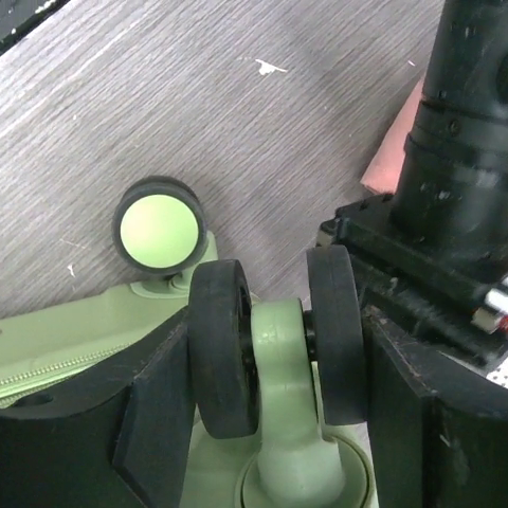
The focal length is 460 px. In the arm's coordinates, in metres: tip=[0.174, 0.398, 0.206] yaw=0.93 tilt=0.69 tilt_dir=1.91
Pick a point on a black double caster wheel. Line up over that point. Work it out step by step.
Black double caster wheel: pixel (159, 228)
Going straight down, the gripper lands at: (277, 314)
Error right in the picture ~ -0.013 m
Error up in the picture ~ -0.002 m
Picture right, in the arm's axes = (cos(yaw), sin(yaw)) = (cos(0.93), sin(0.93)) = (0.598, 0.802)
Picture up, in the arm's axes = (-sin(yaw), cos(yaw)) = (-0.802, 0.598)
Move = error right * picture right + error up * picture up = -0.013 * (0.598, 0.802) + (-0.002) * (-0.802, 0.598) = (-0.006, -0.012) m
Goal = tip + move = (0.174, 0.398) + (-0.006, -0.012) = (0.168, 0.386) m
Distance to move = sqrt((-0.006)**2 + (-0.012)**2) = 0.013 m
Lined up before moving (within 0.02 m)? 0.013 < 0.02, so yes
